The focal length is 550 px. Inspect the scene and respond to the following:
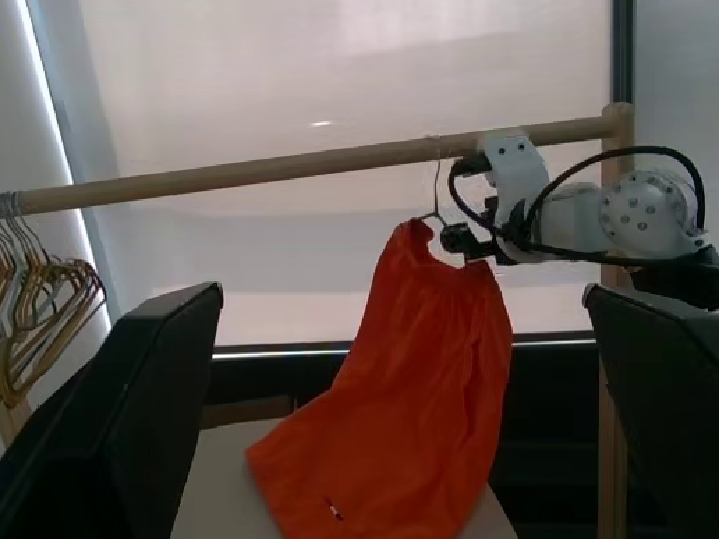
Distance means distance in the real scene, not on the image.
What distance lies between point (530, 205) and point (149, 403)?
1.345ft

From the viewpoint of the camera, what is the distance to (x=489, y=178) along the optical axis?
475 millimetres

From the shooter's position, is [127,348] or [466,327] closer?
[127,348]

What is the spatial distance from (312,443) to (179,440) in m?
0.538

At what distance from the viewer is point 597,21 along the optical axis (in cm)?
101.1

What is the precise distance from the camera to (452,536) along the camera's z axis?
47.3 cm

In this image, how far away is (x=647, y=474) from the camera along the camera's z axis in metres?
0.087

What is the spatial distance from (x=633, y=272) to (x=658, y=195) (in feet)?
0.205

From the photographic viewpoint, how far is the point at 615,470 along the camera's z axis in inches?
27.73

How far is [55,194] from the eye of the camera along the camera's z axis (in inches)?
27.25

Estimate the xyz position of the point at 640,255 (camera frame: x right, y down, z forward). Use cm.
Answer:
(19.4, -1.0, 38.4)

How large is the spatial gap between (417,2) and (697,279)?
872mm

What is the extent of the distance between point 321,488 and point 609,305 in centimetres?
51.1

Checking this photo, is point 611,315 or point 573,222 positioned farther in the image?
point 573,222

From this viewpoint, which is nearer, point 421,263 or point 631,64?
point 421,263

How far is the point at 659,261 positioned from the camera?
1.218 feet

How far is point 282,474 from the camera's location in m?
0.587

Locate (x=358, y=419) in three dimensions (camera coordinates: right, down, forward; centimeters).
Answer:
(-0.1, 15.9, 58.6)

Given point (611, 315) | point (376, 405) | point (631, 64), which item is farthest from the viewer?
point (631, 64)

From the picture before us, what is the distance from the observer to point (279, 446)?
24.04 inches

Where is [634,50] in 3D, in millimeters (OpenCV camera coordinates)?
(503, -401, 1017)

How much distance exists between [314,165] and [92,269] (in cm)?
41.9

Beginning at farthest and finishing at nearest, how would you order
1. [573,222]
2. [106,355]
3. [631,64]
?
1. [631,64]
2. [573,222]
3. [106,355]
